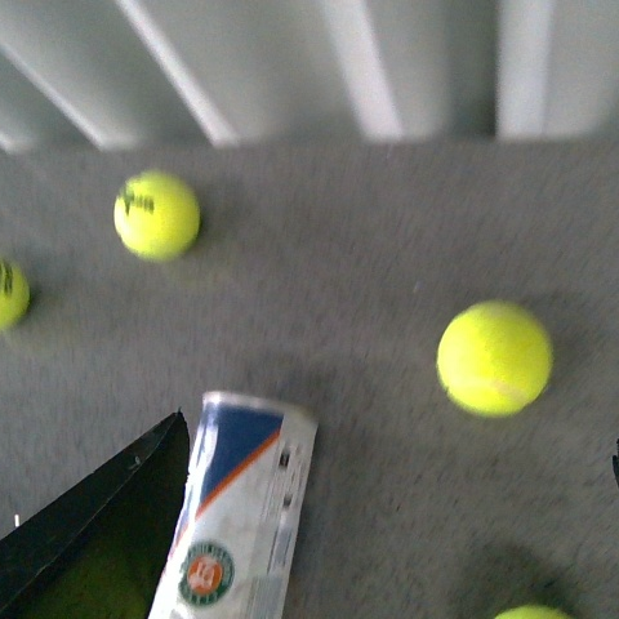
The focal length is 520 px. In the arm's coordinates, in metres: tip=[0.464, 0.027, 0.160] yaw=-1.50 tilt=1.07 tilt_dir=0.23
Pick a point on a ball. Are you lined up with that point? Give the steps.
Ball: at (495, 355)
Going straight down, the gripper lands at: (473, 553)
Offset right in the picture ≈ 0.026 m
Offset up in the picture ≈ 0.095 m
Picture right, in the arm's axes = (cos(yaw), sin(yaw)) = (cos(-1.50), sin(-1.50)) = (0.071, -0.997)
Picture up, in the arm's axes = (-sin(yaw), cos(yaw)) = (0.997, 0.071)
Move = offset right · picture right + offset up · picture up = 0.026 · (0.071, -0.997) + 0.095 · (0.997, 0.071) = (0.097, -0.019) m
Goal = tip + move = (0.464, 0.027) + (0.097, -0.019) = (0.561, 0.008) m
Length of the move = √(0.097² + (-0.019)²) = 0.099 m
Lined up (within 0.02 m)? 0.099 ≥ 0.02, so no
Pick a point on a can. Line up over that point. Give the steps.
Can: at (235, 538)
Going straight down, the gripper lands at: (473, 553)
Offset right in the picture ≈ -0.123 m
Offset up in the picture ≈ 0.003 m
Picture right, in the arm's axes = (cos(yaw), sin(yaw)) = (cos(-1.50), sin(-1.50)) = (0.071, -0.997)
Picture up, in the arm's axes = (-sin(yaw), cos(yaw)) = (0.997, 0.071)
Move = offset right · picture right + offset up · picture up = -0.123 · (0.071, -0.997) + 0.003 · (0.997, 0.071) = (-0.006, 0.123) m
Goal = tip + move = (0.464, 0.027) + (-0.006, 0.123) = (0.458, 0.150) m
Length of the move = √((-0.006)² + 0.123²) = 0.123 m
Lined up before moving (within 0.02 m)? 0.123 ≥ 0.02, so no
